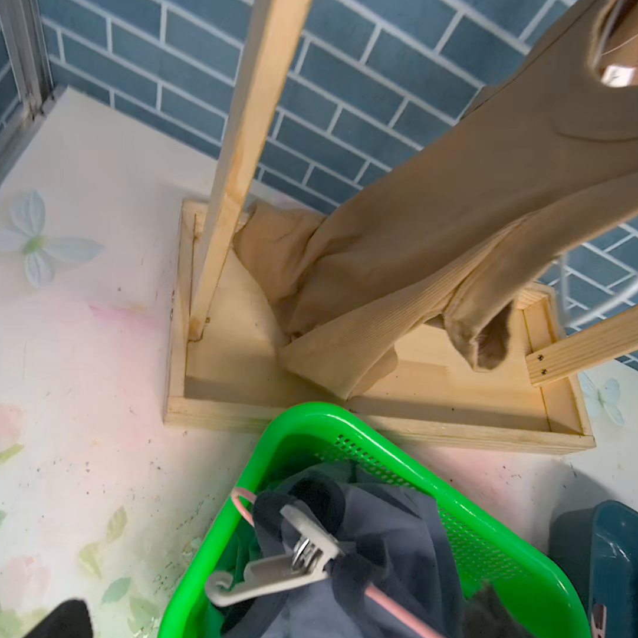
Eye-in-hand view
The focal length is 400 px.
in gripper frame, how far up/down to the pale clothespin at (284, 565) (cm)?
down by 7.8 centimetres
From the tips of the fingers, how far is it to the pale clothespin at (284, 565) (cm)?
roughly 10.8 centimetres
